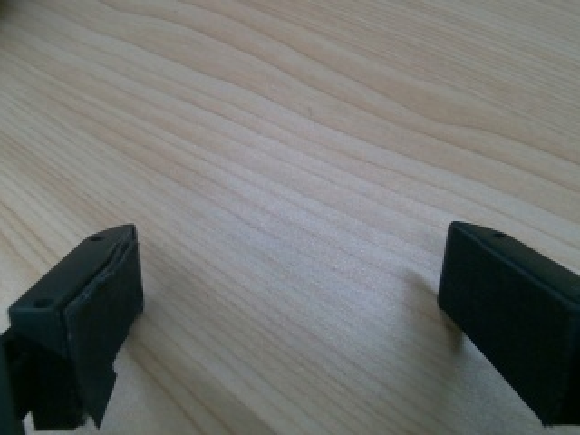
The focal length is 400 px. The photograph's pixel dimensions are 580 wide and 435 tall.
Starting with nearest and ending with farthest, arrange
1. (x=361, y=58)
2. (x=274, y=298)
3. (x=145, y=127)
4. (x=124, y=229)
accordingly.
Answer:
(x=124, y=229)
(x=274, y=298)
(x=145, y=127)
(x=361, y=58)

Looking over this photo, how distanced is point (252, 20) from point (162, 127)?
0.210ft

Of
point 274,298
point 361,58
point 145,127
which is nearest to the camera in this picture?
point 274,298

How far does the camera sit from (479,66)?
0.496 feet

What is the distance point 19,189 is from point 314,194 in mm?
89

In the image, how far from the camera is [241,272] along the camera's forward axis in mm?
105

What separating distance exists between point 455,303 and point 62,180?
0.112 m

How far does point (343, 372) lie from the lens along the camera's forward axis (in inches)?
3.72

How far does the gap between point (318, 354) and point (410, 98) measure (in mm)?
94

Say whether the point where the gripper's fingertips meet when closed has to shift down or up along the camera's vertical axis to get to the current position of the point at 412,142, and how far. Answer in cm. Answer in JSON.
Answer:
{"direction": "up", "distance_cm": 3.1}

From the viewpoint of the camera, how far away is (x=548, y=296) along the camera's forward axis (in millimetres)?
65

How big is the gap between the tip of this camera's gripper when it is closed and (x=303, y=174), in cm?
2.2

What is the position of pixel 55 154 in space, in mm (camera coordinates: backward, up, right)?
(-119, 20, -75)

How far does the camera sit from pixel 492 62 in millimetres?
153

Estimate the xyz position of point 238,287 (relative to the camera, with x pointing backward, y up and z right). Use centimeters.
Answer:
(-10.3, -1.8, -1.4)

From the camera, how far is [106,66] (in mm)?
140

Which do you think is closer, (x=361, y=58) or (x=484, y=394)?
(x=484, y=394)

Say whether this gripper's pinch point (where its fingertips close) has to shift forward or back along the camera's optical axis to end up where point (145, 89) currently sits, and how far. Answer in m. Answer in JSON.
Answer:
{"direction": "forward", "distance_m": 0.022}

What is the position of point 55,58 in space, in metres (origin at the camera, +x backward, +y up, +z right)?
(-0.140, 0.059, -0.088)

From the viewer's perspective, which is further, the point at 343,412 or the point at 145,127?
the point at 145,127

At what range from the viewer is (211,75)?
141mm

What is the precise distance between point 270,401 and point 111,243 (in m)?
0.050

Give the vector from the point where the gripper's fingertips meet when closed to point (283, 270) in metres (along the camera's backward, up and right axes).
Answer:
(0.007, -0.008, -0.001)

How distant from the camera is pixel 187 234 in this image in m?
0.109

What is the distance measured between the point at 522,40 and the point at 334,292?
0.130 metres

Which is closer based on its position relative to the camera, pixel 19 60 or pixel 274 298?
pixel 274 298

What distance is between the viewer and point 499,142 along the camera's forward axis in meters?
0.134
